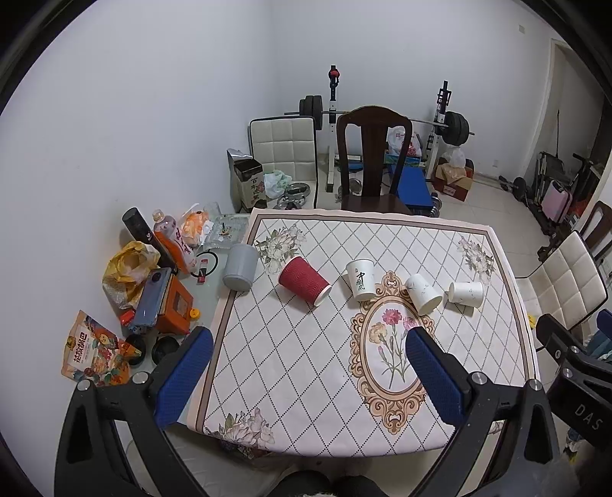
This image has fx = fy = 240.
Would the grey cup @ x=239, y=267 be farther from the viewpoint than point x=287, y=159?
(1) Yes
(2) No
(2)
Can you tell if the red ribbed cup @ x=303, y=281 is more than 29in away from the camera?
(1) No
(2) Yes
(1)
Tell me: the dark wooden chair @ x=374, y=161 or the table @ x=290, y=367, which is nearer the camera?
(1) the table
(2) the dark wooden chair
(1)
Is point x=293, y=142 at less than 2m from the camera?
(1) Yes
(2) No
(1)
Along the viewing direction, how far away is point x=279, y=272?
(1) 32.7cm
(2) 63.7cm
(2)
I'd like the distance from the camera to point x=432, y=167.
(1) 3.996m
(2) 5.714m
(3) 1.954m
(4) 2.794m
(3)
